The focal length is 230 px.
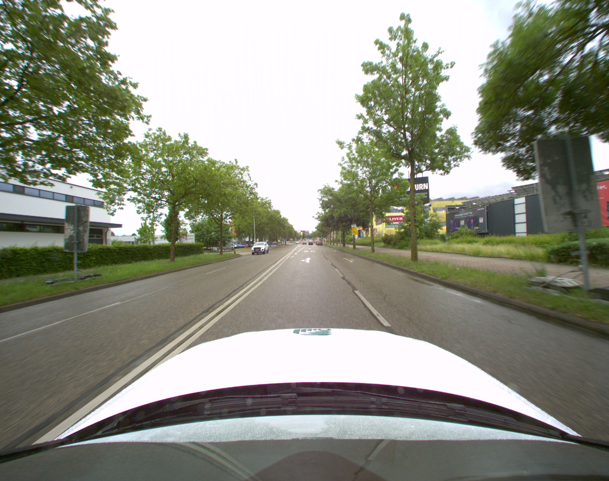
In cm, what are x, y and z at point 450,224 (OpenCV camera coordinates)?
(2195, -231, 3463)

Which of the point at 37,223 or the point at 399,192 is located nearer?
the point at 399,192

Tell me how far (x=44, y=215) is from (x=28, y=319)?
31752 millimetres

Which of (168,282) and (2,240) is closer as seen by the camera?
(168,282)

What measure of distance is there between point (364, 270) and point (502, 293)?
21.3ft

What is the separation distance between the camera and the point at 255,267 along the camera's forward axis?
48.6 ft

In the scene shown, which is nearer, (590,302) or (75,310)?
(590,302)

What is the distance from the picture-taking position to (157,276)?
44.8 feet

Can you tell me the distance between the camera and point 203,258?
24408 mm

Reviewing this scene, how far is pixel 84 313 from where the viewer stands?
5.95m

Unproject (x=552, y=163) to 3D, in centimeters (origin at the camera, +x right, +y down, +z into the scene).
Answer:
(539, -166, 498)

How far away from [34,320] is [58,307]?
1.49 m

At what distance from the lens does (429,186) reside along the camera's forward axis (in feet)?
101

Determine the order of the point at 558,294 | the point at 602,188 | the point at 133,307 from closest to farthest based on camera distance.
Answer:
the point at 558,294 → the point at 133,307 → the point at 602,188

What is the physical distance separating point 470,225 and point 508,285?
29.4 metres

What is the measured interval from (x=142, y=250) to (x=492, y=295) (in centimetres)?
2524

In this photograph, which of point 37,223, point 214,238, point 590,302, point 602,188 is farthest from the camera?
point 214,238

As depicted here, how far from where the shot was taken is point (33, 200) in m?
26.1

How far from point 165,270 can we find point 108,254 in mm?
6976

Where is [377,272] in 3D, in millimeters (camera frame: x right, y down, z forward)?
(3560, 1518, 11298)

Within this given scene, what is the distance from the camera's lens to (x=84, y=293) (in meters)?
9.21

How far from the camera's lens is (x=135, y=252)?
20.8 meters

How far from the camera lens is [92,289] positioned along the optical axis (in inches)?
383
